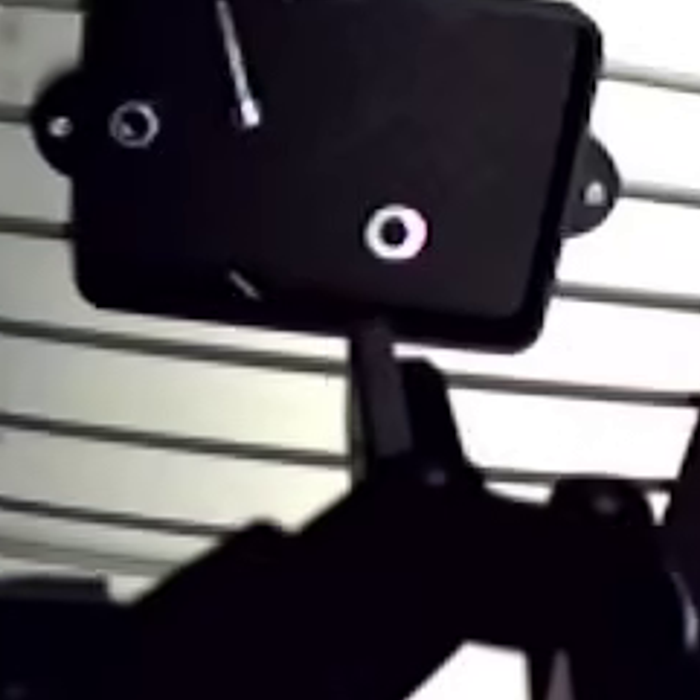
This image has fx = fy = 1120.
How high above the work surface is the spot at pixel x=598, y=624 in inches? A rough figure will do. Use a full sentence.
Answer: Relative to the work surface, the height of the spot at pixel x=598, y=624 is 14 inches.
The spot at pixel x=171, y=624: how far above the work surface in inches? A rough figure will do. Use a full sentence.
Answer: Measured up from the work surface, the spot at pixel x=171, y=624 is at 14 inches.
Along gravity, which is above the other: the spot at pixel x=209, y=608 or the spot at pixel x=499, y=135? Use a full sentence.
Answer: Of the spot at pixel x=209, y=608 and the spot at pixel x=499, y=135, the spot at pixel x=209, y=608 is higher.
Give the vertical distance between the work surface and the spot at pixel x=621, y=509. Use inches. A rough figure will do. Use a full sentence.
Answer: The spot at pixel x=621, y=509 is 13 inches above the work surface.
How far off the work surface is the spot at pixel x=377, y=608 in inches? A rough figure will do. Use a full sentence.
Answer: Measured up from the work surface, the spot at pixel x=377, y=608 is at 14 inches.
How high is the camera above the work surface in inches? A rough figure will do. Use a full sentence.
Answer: The lens's height over the work surface is 17 inches.
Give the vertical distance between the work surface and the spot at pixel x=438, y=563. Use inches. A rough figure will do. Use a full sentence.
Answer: The spot at pixel x=438, y=563 is 13 inches above the work surface.
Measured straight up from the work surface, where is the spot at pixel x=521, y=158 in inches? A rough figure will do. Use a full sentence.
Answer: Measured up from the work surface, the spot at pixel x=521, y=158 is at 0 inches.
